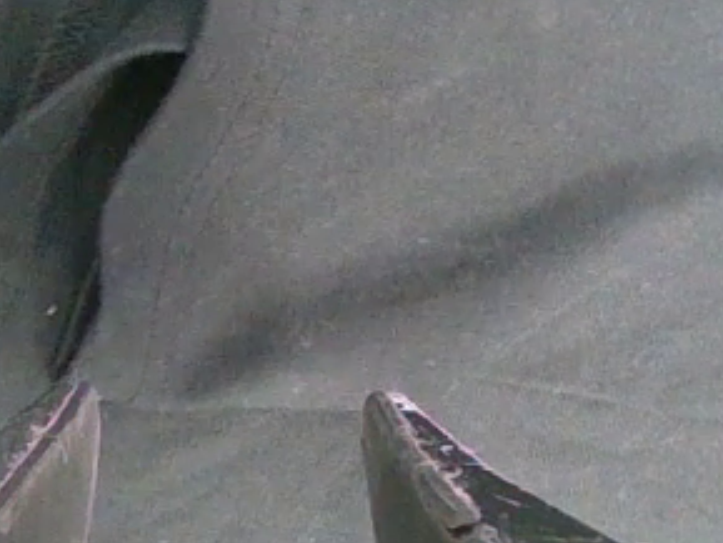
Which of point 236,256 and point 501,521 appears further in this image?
point 236,256

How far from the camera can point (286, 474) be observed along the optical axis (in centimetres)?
19.1

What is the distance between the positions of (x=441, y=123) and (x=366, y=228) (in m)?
0.03

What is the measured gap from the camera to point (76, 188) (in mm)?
154

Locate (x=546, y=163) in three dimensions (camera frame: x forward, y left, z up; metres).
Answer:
(0.204, -0.037, 0.022)

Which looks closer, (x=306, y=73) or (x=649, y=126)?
(x=306, y=73)

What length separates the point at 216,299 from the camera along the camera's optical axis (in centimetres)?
16.8

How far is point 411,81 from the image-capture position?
181 mm

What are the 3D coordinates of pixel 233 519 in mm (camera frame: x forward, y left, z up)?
(190, 25, -49)

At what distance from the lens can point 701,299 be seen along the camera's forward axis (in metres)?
0.23

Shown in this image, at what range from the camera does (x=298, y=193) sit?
0.17m

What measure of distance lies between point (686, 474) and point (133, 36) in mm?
170

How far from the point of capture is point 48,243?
154 millimetres

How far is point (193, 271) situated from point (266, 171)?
21mm

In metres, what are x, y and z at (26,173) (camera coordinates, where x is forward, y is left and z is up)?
(0.151, 0.053, 0.016)

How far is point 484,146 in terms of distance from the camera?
0.19 meters

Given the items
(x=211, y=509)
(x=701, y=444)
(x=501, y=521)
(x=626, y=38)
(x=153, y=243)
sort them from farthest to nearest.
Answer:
1. (x=701, y=444)
2. (x=626, y=38)
3. (x=211, y=509)
4. (x=153, y=243)
5. (x=501, y=521)

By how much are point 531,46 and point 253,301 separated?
0.245 feet

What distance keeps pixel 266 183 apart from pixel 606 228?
8.2 centimetres

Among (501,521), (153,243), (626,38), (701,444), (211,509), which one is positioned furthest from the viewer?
(701,444)

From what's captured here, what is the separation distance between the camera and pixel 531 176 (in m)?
0.20

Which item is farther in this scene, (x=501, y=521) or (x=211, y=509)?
(x=211, y=509)

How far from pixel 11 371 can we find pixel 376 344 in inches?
2.73
